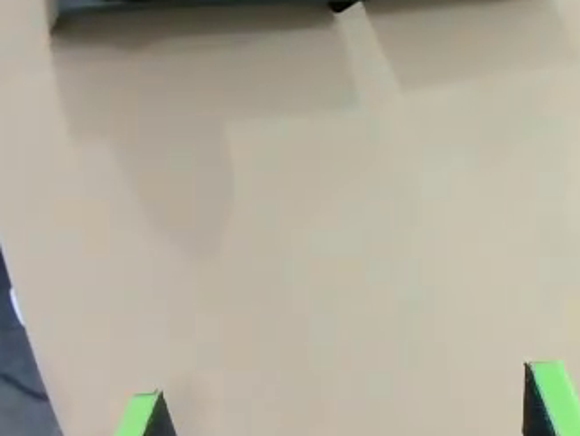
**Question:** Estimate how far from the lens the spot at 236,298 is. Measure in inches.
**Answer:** 17.0 inches

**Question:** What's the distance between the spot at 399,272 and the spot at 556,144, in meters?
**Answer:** 0.206 meters

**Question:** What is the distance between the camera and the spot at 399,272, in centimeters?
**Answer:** 47.1 centimeters

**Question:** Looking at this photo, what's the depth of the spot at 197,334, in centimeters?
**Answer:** 41.7 centimeters

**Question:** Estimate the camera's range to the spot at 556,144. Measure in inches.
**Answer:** 21.5 inches

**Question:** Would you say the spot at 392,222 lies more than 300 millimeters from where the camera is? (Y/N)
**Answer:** Y

